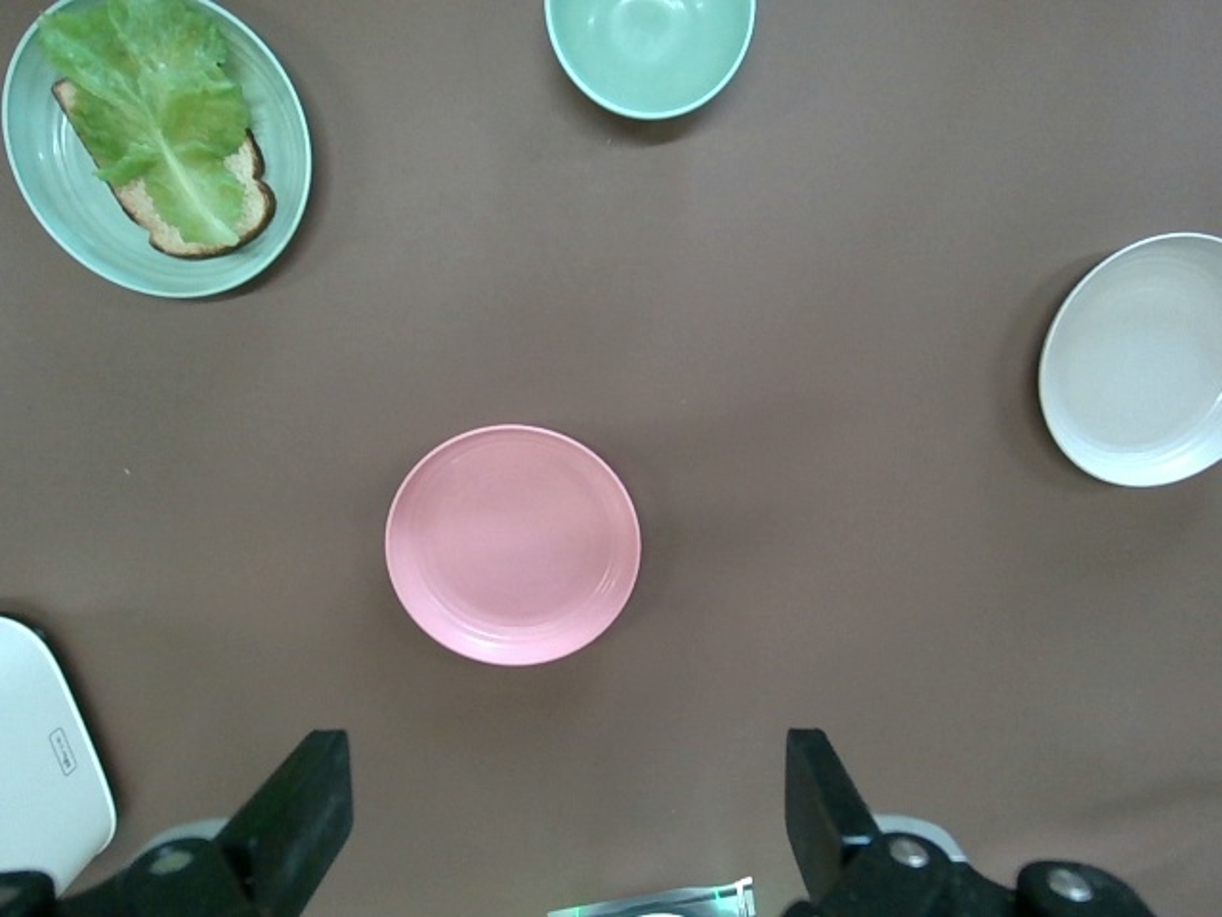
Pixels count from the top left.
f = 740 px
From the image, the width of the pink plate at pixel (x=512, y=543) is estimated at 19.9 cm.
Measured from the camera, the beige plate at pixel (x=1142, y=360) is 58.8 cm away.
